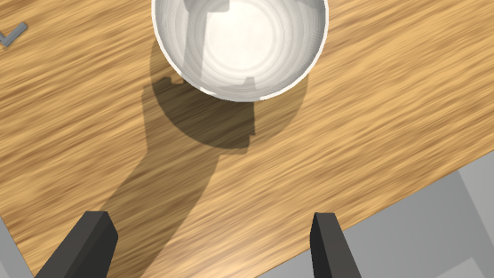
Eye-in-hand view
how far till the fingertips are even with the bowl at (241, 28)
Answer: Roughly 26.7 cm ahead of the tips.
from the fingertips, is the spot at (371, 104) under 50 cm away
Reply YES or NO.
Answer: YES
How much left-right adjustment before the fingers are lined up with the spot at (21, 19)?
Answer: My estimate is 20.9 cm left.
